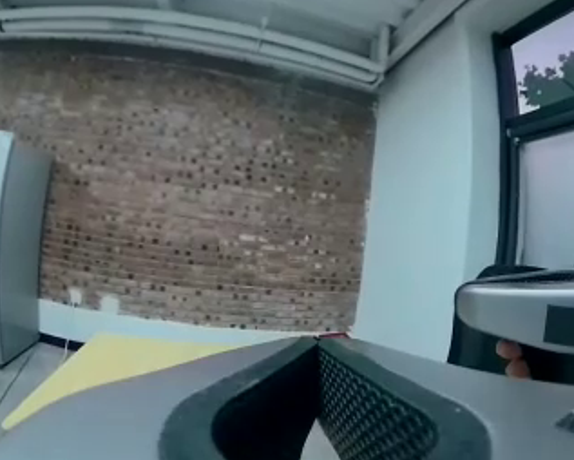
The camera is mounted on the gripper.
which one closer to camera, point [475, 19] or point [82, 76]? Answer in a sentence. Looking at point [475, 19] and point [82, 76], the camera sits closer to point [475, 19].
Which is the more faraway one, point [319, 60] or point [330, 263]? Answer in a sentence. Of point [319, 60] and point [330, 263], the more remote from the camera is point [330, 263].
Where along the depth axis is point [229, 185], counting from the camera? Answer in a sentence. From where the picture was taken, point [229, 185] is about 2.02 meters away.
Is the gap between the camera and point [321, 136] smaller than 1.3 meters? no
